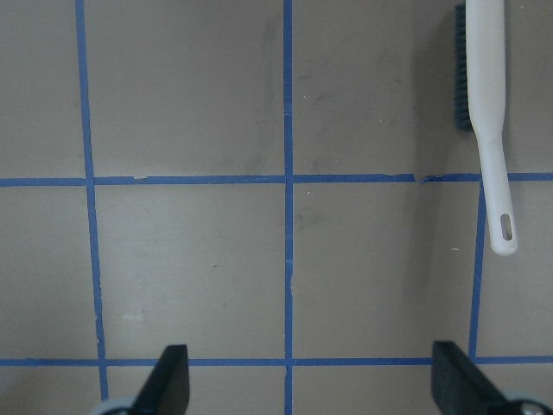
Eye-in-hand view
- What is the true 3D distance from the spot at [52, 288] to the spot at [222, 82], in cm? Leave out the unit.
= 34.1
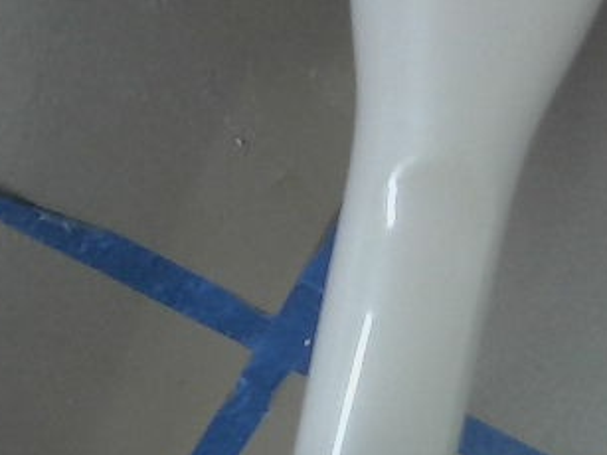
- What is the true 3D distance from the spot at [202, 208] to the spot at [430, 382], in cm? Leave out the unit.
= 7.8
